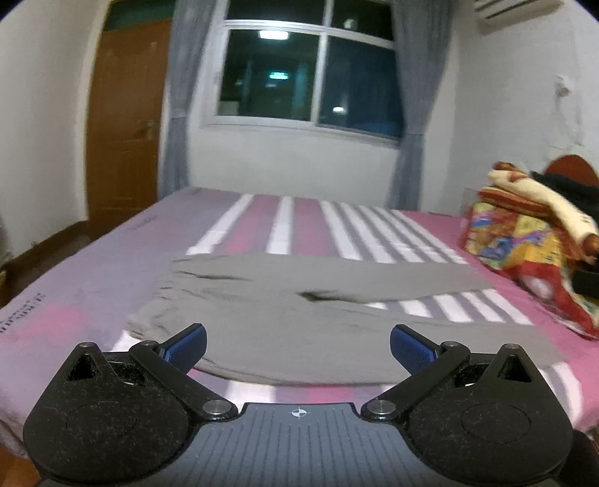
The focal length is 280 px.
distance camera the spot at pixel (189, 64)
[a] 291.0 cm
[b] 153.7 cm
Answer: b
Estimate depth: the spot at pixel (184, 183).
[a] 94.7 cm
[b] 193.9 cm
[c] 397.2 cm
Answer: b
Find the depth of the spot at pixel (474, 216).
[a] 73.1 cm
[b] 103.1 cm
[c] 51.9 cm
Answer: b
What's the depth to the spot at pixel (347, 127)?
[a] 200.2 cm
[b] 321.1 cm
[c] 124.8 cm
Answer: a
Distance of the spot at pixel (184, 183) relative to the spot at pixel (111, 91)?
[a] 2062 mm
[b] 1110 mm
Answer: b
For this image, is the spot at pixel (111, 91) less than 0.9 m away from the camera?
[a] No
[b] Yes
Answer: a
